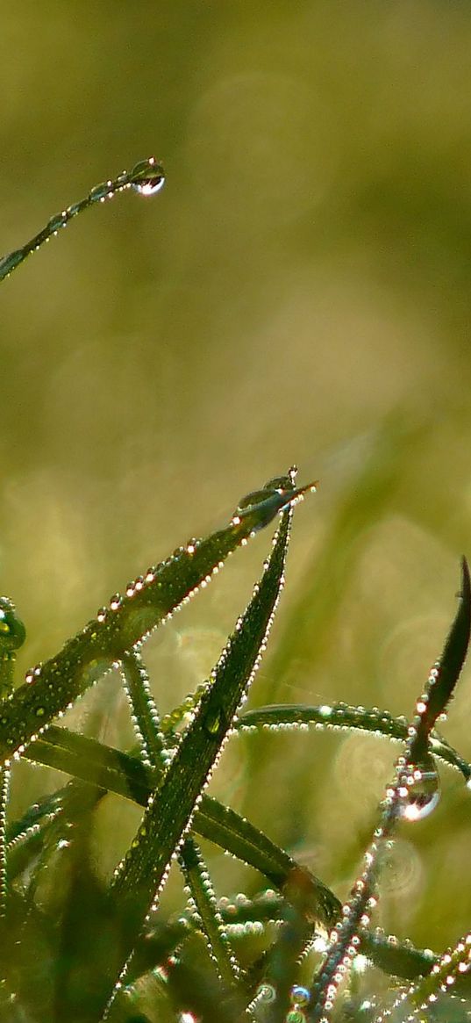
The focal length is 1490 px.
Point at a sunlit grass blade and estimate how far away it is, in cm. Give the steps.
Location: (199, 749)
Edge pixels: (125, 958), (289, 512)
Size in the image = √((289 - 125)² + (958 - 512)²) = 475 px
Real size ≈ 2.0 cm
Distance = focal length × real size / size in the image = 1490 × 2.0 / 475 = 6.3 cm
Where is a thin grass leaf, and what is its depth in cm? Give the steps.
Location: (205, 814)
Edge pixels: (46, 735), (337, 900)
Size in the image = √((337 - 46)² + (900 - 735)²) = 335 px
Real size ≈ 1.6 cm
Distance = focal length × real size / size in the image = 1490 × 1.6 / 335 = 7.1 cm
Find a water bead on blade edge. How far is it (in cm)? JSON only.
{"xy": [419, 791], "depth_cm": 7.2}
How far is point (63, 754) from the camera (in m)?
0.07
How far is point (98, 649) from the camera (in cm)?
6.8
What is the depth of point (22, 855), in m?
0.07
